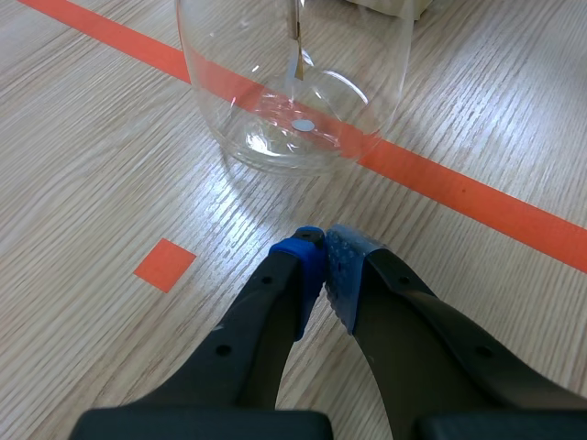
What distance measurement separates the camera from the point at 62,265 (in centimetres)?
16.1

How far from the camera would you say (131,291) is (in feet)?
0.501

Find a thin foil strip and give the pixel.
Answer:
[299, 68]

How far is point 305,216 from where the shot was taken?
16.3 centimetres

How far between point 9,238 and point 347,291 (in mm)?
165

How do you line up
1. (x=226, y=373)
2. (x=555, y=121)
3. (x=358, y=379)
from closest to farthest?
1. (x=226, y=373)
2. (x=358, y=379)
3. (x=555, y=121)

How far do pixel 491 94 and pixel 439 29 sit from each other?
2.35 inches

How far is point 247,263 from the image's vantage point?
0.155m

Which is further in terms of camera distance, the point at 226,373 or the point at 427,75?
the point at 427,75

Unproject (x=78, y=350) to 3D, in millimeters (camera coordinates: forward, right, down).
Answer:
(143, -87, 49)

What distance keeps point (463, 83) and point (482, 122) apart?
29 millimetres

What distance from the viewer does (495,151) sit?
17.2cm

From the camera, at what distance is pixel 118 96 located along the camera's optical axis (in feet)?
0.695

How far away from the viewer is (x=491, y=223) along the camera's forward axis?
0.507ft

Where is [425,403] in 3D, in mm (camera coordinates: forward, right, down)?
(78, 28, 38)

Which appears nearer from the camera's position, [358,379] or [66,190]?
[358,379]

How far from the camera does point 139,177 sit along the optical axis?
18.2 cm

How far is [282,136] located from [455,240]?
97 mm
